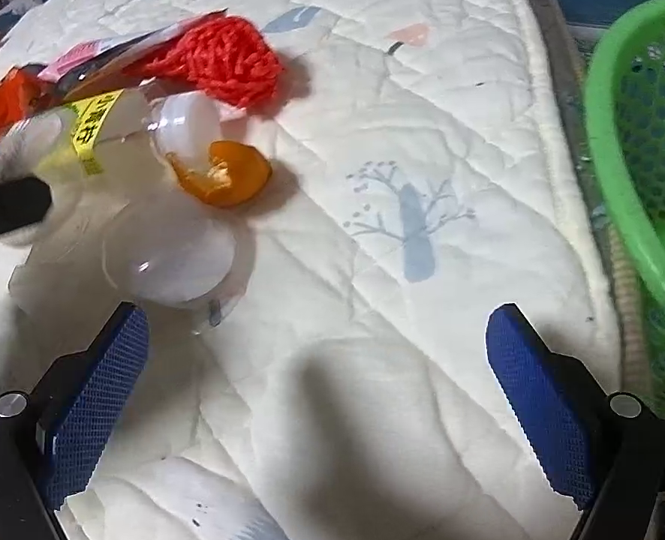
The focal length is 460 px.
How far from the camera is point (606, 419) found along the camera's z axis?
0.072m

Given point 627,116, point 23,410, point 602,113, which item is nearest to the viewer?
point 23,410

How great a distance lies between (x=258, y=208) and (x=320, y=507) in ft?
0.431

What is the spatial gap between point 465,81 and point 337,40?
0.317 ft

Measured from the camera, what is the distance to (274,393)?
0.161 metres

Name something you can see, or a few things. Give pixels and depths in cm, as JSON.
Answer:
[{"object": "orange peel", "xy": [227, 171], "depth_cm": 18.1}, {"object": "green basket", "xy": [614, 88], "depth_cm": 18.1}]

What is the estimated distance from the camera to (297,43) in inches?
10.82

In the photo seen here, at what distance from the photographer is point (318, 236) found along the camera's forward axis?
19.1 cm

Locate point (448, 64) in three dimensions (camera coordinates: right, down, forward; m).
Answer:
(0.064, -0.109, 0.226)

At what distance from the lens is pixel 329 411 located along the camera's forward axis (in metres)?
0.153

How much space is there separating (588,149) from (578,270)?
0.071 meters

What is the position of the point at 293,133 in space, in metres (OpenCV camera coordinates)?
(-0.020, -0.070, 0.228)

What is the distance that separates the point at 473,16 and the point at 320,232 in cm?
17.6

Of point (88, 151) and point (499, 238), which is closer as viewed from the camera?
point (499, 238)

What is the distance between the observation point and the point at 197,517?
0.459ft

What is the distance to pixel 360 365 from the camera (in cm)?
15.8

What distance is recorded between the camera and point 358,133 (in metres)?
0.216

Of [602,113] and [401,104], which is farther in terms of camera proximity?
[401,104]
